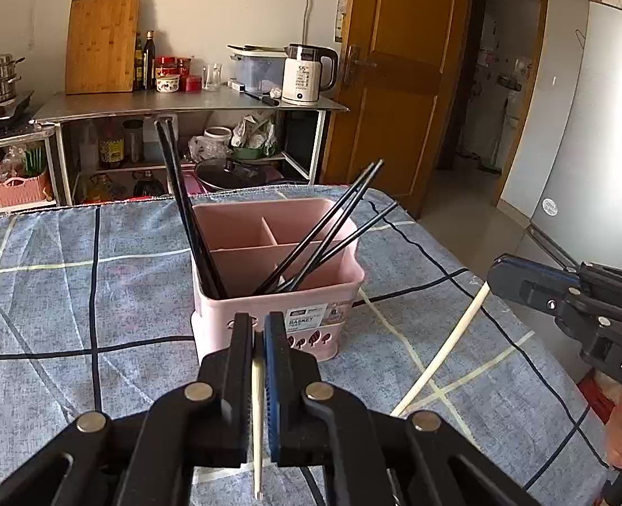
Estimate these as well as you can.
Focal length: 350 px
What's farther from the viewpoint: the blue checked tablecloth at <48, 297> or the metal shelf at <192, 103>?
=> the metal shelf
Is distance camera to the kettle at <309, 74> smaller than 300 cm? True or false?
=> true
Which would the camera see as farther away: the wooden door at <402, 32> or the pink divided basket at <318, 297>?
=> the wooden door
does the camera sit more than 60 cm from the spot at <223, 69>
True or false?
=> true
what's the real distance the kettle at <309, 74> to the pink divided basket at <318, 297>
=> 111.9 cm
